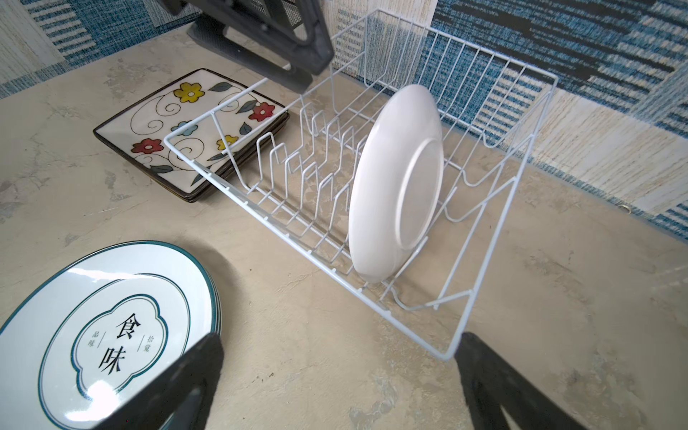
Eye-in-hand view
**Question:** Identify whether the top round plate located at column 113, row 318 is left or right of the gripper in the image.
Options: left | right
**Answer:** left

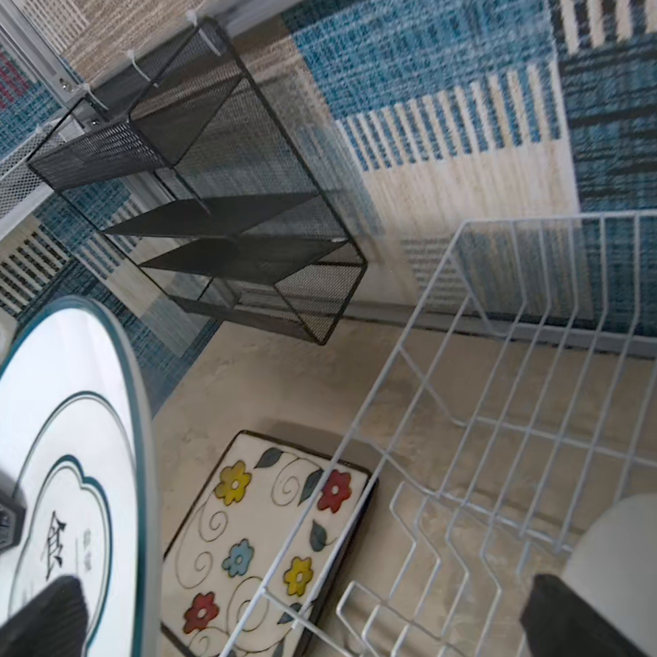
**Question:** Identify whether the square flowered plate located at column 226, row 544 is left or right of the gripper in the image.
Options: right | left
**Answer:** left

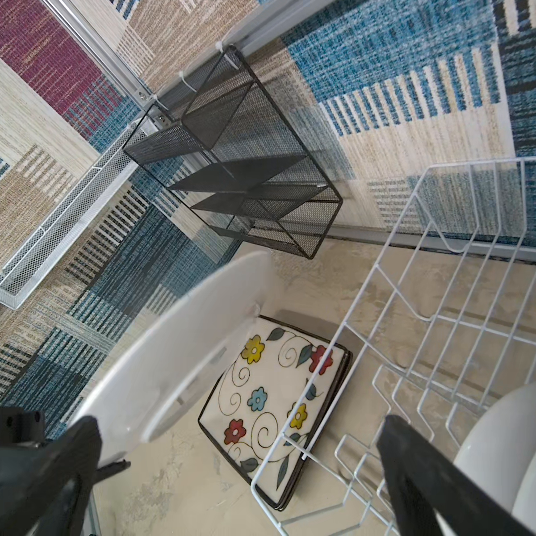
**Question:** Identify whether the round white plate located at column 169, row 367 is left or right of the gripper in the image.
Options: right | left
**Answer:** left

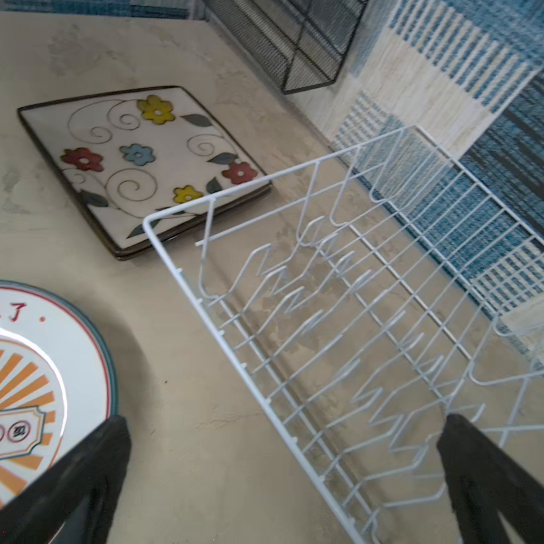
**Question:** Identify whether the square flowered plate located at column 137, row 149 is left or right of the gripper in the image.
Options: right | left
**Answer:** left

